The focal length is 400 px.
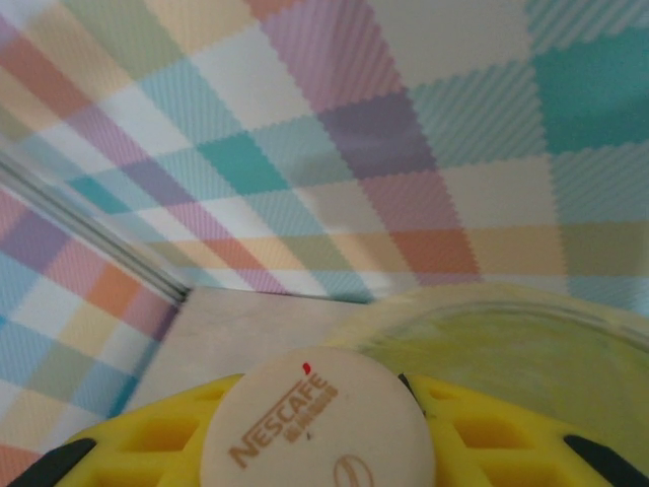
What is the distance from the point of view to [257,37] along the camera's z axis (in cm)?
31.2

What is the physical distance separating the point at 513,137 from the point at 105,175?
55.3 cm

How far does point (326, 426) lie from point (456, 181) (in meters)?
0.340

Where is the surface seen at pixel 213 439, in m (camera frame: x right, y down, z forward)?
(-0.017, 0.030, 0.062)

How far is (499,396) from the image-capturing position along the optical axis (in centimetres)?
29.5

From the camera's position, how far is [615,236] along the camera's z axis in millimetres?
356

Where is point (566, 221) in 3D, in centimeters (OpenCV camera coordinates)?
(22.6, -2.1, 36.2)

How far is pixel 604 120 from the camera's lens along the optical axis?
0.894 feet

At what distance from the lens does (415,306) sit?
25.0cm

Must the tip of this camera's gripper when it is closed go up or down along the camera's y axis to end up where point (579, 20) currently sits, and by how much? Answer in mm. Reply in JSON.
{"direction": "up", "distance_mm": 166}

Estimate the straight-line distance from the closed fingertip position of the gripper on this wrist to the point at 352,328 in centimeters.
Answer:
17.2

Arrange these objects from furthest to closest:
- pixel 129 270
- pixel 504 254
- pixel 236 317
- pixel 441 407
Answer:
pixel 129 270, pixel 236 317, pixel 504 254, pixel 441 407

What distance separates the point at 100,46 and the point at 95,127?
0.481 feet

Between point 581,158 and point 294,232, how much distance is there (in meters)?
0.342

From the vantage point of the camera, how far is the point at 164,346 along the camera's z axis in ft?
2.693

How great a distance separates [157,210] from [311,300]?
0.967ft

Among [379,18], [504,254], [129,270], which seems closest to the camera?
[379,18]

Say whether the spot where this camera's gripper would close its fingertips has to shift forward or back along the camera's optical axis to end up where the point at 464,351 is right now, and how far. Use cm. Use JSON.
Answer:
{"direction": "forward", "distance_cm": 16.7}

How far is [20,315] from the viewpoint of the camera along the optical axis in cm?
68.8

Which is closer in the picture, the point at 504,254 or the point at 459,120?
the point at 459,120

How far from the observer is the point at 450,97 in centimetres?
29.9

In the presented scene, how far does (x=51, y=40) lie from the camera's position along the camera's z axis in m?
0.394

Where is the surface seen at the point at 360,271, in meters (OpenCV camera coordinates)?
(0.058, 0.038, 0.571)

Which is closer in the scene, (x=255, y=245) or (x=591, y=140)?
(x=591, y=140)

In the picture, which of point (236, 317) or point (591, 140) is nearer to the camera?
point (591, 140)

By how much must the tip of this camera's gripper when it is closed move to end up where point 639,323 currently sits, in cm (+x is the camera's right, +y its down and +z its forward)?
(15.5, 0.3, 10.1)

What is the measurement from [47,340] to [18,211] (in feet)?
0.774
